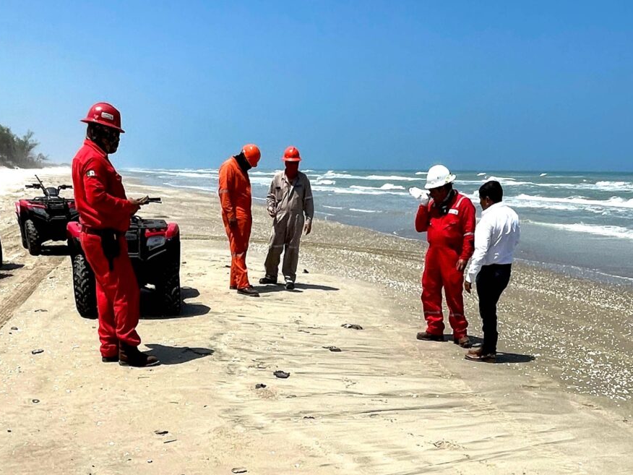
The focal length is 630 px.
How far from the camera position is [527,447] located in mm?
3826

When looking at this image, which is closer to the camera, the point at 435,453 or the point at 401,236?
the point at 435,453

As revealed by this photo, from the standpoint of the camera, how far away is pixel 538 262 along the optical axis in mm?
12064

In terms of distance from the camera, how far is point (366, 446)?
369cm

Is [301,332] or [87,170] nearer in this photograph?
[87,170]

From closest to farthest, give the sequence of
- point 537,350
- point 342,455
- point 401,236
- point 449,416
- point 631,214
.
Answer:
point 342,455, point 449,416, point 537,350, point 401,236, point 631,214

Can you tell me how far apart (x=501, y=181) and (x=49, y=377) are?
59.1 m

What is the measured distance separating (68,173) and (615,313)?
5571 centimetres

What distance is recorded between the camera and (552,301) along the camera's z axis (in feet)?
28.2

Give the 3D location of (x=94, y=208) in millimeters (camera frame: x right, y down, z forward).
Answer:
(-1599, -208, 4564)

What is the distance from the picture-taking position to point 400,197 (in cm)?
3650

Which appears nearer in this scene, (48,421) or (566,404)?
(48,421)

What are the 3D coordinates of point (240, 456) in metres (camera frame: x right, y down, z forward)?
(-0.42, 1.22, 3.52)

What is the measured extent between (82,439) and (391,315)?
14.3 feet

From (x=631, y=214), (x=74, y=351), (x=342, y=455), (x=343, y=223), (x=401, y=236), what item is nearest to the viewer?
(x=342, y=455)

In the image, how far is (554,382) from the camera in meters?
5.17

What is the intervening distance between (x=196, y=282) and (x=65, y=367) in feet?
12.0

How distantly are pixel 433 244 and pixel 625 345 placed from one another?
242cm

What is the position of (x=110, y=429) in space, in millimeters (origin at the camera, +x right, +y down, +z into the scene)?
(-1241, 1152, 3815)

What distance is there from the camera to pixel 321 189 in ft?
153

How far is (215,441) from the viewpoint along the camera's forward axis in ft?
12.1

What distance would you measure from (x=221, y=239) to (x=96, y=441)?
1024cm

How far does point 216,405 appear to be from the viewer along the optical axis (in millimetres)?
4192
